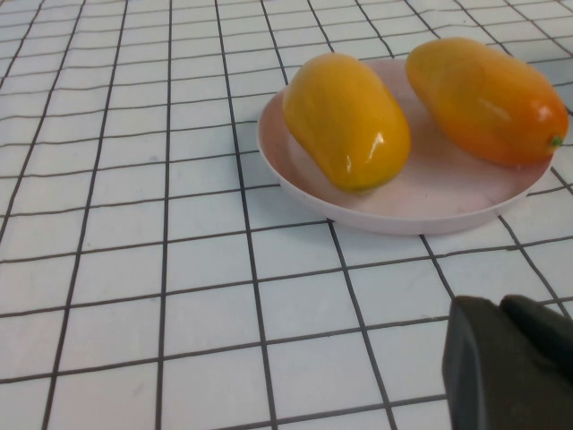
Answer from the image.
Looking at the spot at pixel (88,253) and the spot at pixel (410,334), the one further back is the spot at pixel (88,253).
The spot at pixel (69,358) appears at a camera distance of 258 mm.
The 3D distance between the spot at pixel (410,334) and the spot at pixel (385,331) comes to 12 mm.
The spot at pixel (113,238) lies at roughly 319 mm from the camera.
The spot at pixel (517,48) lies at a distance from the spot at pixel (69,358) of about 425 mm.
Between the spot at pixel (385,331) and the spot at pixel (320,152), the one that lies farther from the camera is the spot at pixel (320,152).
